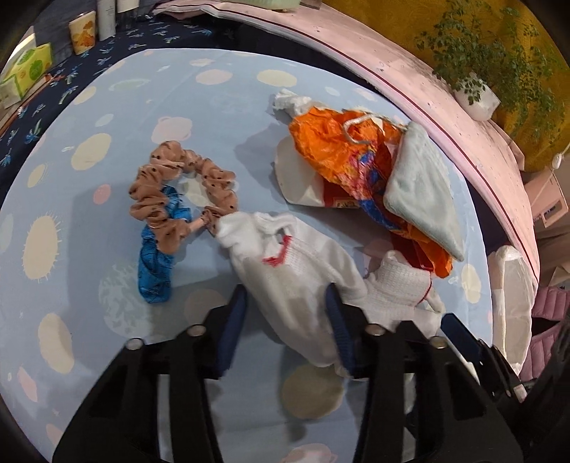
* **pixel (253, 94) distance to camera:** 21.1 centimeters
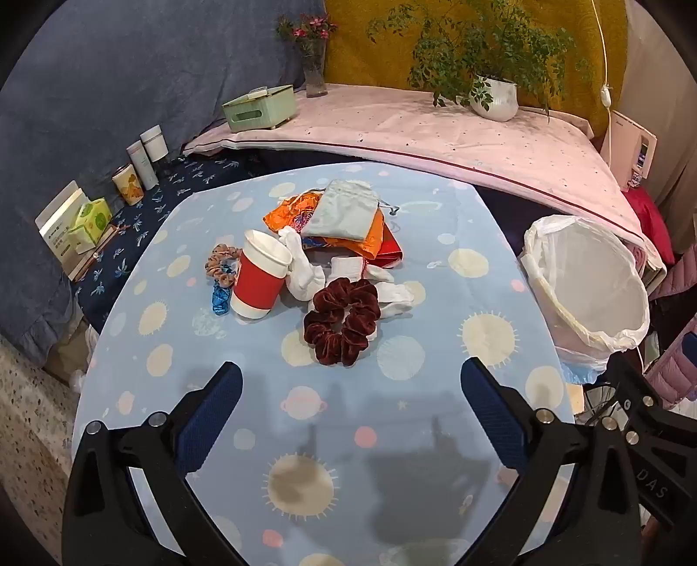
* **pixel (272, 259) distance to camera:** 25.6 centimeters
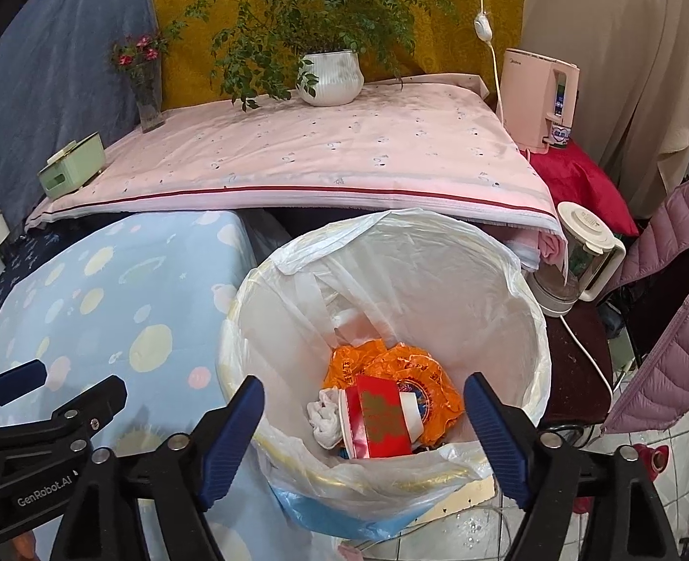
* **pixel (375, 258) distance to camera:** 31.7 centimeters
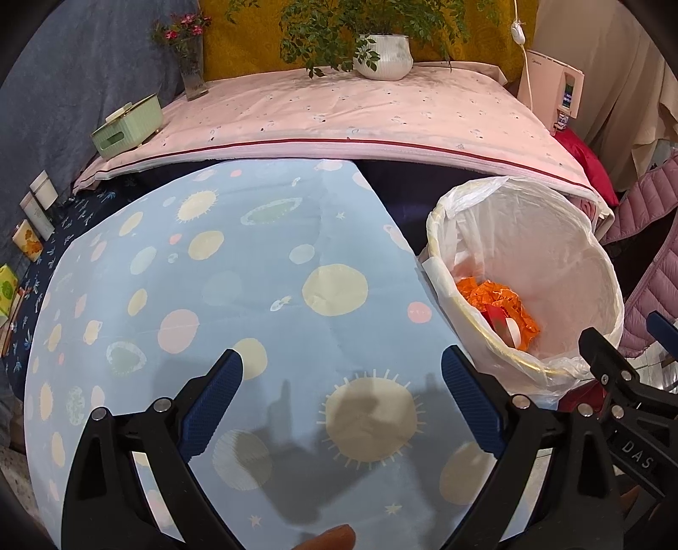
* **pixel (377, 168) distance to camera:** 39.1 centimeters
